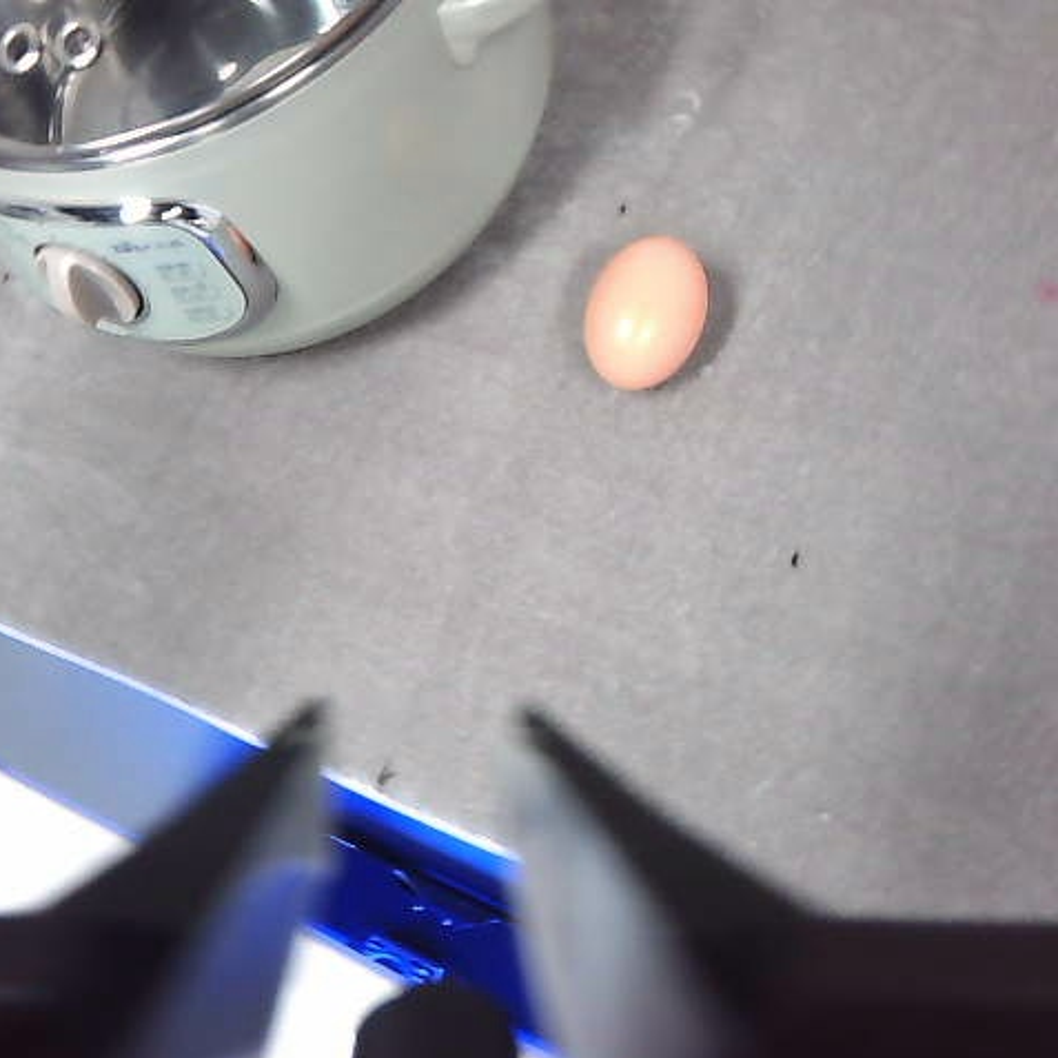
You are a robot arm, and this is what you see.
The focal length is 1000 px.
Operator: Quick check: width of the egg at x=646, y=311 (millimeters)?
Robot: Around 44 mm across.
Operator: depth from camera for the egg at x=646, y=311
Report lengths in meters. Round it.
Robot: 0.36 m, roughly.
